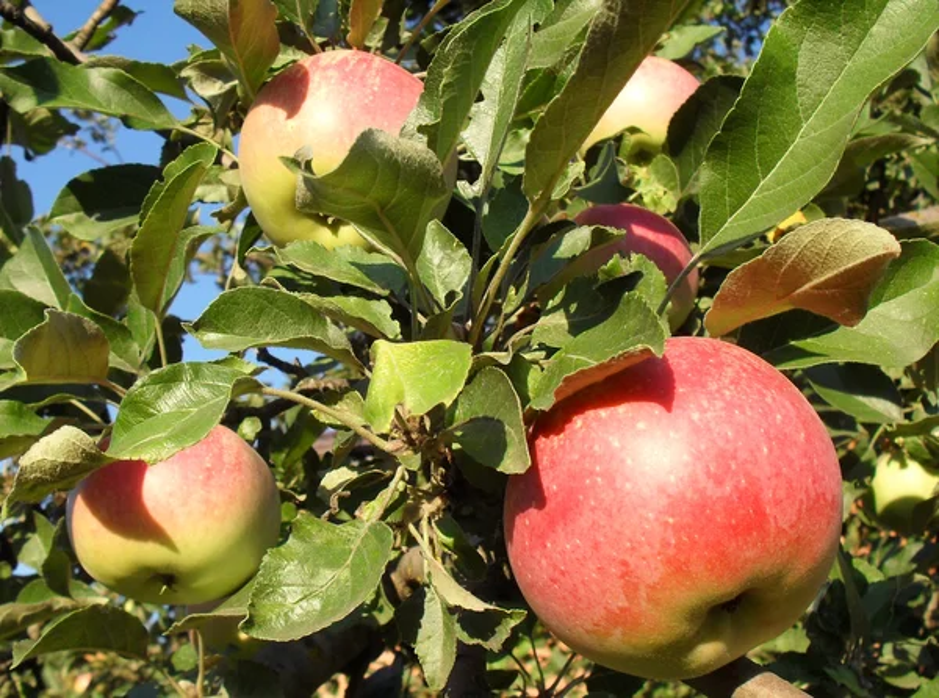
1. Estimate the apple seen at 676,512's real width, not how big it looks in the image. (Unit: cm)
about 8.0cm
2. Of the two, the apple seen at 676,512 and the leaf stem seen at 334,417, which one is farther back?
the leaf stem
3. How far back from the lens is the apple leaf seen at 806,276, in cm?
about 35.7cm
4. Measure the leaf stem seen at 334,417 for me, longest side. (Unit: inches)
about 1.5in
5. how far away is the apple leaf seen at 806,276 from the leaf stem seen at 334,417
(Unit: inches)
about 5.0in
